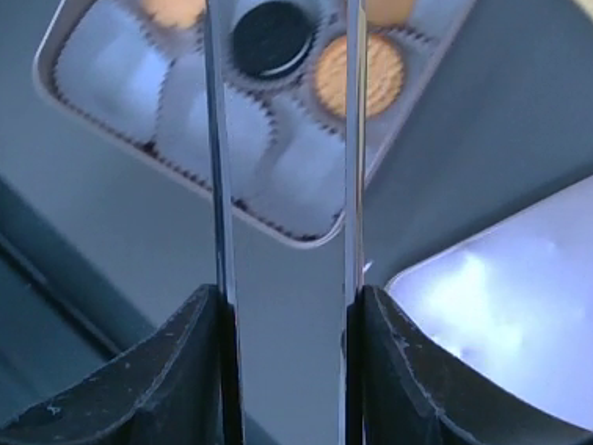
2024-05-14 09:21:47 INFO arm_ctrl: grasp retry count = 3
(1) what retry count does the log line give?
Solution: 3 retries
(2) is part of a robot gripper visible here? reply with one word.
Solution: yes
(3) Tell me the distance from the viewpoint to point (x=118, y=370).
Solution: approx. 92 mm
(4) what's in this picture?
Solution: a two-fingered gripper with thin metal fingers reaches over a light tray holding round items, with a shiny whitish object off to the right on a grey surface.
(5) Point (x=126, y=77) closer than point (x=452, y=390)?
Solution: nope
